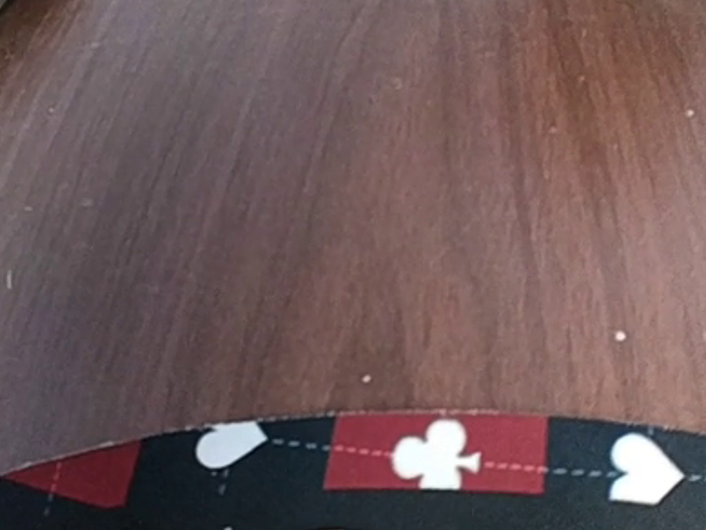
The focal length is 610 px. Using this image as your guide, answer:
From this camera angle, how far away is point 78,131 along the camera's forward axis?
187 millimetres

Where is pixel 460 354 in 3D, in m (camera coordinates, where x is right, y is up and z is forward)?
(0.022, -0.019, 0.126)

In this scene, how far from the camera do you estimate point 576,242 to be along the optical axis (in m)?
0.135

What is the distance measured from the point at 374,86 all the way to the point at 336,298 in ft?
0.231

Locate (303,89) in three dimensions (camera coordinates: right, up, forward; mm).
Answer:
(-14, 52, 177)

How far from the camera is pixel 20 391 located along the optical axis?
0.138 m

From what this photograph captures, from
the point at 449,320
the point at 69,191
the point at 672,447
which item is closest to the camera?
the point at 672,447

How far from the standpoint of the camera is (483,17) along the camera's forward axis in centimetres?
18.4

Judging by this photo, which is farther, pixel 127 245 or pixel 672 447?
pixel 127 245

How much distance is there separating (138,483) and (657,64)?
18.0cm

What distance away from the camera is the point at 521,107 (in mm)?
160

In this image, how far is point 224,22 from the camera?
20.5 cm

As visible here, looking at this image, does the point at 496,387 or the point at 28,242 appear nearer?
the point at 496,387

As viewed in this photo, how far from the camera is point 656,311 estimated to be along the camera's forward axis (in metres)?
0.123

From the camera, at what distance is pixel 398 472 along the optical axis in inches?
4.41

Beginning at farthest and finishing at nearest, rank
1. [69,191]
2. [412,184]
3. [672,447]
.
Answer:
[69,191] > [412,184] > [672,447]

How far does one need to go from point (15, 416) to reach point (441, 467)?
0.343 feet

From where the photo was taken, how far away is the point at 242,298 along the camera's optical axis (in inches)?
5.57

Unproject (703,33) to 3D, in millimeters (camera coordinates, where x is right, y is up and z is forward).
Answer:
(114, 76, 168)

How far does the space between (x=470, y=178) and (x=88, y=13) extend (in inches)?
7.33

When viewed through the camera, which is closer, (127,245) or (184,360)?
(184,360)

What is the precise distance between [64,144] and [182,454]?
120 mm

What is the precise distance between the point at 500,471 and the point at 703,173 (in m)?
0.094
